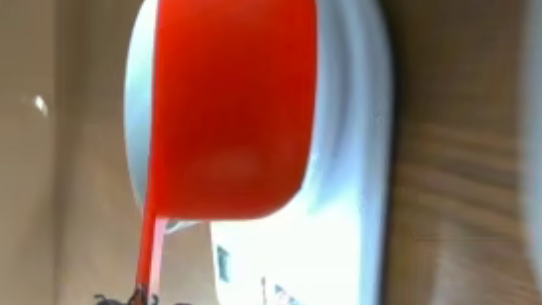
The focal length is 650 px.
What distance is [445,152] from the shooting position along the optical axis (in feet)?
0.888

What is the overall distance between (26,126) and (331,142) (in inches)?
34.81

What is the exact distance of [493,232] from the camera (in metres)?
0.252

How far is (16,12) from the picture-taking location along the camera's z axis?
40.23 inches

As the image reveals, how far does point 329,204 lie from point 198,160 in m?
0.192

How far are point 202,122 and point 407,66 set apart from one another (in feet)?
0.629

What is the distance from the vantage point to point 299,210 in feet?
1.029

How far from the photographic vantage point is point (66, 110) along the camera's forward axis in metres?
0.988

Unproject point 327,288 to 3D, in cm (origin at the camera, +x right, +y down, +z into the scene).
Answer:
(2.4, 6.1, 30.8)

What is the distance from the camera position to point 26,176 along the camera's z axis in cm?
106.0

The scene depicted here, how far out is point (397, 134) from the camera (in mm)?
295

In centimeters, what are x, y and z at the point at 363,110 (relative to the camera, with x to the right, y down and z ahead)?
(3.7, -1.8, 27.8)

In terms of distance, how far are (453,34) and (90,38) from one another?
64.4 centimetres

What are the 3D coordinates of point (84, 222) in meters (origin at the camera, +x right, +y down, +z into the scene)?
(-0.257, 0.097, 0.874)

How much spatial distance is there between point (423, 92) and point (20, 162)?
91.2 centimetres

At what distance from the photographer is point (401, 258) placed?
29.6 centimetres

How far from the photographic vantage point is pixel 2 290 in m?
1.070

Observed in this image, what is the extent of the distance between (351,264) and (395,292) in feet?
0.081
